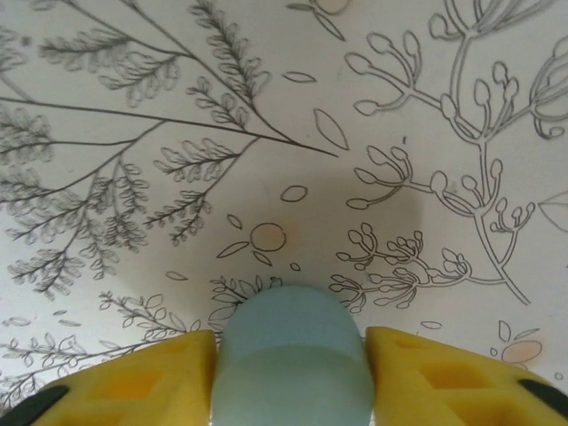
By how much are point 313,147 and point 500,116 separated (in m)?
0.04

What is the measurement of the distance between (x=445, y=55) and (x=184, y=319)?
94 mm

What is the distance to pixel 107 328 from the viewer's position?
0.336ft

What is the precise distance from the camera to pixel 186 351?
0.08 metres

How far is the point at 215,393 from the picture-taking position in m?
0.08

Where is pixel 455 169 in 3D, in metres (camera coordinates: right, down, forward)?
(0.040, -0.010, 0.082)

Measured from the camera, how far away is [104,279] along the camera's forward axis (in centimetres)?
9.4

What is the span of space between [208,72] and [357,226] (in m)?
0.05

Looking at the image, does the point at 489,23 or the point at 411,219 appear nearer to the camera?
the point at 489,23

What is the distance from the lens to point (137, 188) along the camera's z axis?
8.1 cm

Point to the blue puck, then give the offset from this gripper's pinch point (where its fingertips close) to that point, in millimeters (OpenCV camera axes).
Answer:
(292, 356), offset (0, -3, -16)

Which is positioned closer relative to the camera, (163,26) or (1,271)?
(163,26)

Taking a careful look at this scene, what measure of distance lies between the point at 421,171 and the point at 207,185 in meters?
0.05

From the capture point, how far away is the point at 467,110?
75 mm

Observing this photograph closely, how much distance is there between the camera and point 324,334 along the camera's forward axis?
0.267ft

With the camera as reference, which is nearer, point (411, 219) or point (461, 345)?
point (411, 219)

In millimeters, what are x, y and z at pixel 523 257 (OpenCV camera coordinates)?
(65, 12, 95)

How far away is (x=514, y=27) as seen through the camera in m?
0.07
